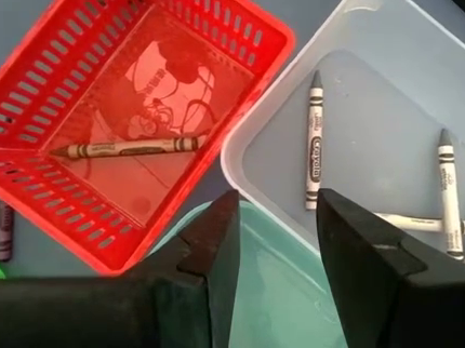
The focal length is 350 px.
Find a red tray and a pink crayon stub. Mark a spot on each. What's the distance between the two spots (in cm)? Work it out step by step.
Red tray: pixel (150, 55), depth: about 23.0 cm
Pink crayon stub: pixel (5, 239), depth: about 21.7 cm
Gap in the image plane: about 14.6 cm
Depth gap = 23.0 - 21.7 = 1.3 cm
Distance = sqrt(gap in the image plane^2 + depth gap^2) = sqrt(14.6^2 + 1.3^2) = 14.7 cm
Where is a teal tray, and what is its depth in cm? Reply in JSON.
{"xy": [284, 310], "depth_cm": 21.7}
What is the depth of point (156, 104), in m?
0.23
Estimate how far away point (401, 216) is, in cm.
21.7
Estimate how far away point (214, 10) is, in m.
0.20
